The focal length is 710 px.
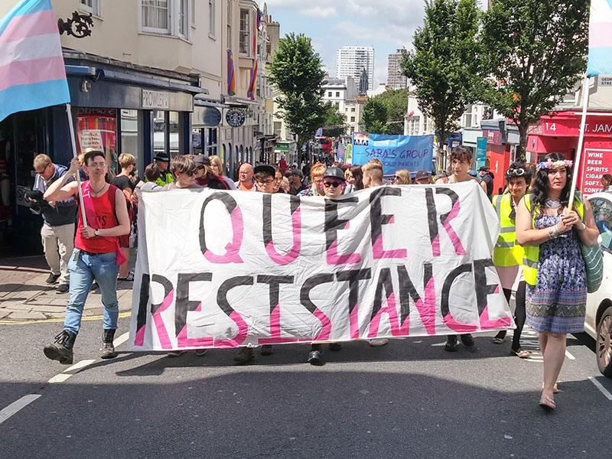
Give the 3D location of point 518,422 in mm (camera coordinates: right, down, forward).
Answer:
(1481, 1348, 4988)

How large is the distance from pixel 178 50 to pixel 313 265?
40.7 ft

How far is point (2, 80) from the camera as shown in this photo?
19.2 ft

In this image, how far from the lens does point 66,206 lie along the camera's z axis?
31.8 ft

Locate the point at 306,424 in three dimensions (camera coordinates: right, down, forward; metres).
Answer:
(0.00, 1.33, 4.89)

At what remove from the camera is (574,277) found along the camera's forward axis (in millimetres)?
5301

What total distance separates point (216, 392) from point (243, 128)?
129 feet

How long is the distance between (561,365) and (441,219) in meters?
1.84

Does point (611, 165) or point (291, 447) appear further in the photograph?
point (611, 165)

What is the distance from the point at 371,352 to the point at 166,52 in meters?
12.4

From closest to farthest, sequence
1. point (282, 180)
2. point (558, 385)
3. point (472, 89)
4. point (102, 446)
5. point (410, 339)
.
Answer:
point (102, 446)
point (558, 385)
point (410, 339)
point (282, 180)
point (472, 89)

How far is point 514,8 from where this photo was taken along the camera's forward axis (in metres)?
21.3

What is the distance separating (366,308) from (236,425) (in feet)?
6.45

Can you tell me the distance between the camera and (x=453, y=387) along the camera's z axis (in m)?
5.71

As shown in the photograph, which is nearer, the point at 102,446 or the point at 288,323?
the point at 102,446

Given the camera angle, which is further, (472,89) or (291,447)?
(472,89)

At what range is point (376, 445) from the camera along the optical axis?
455 centimetres

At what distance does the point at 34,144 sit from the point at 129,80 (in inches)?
99.9

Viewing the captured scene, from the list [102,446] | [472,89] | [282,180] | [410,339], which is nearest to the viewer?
[102,446]

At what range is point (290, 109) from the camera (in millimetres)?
50531

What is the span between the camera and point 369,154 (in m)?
18.7

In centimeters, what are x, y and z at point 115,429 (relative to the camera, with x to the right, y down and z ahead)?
(-127, 133, 477)

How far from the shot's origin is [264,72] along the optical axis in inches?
2371
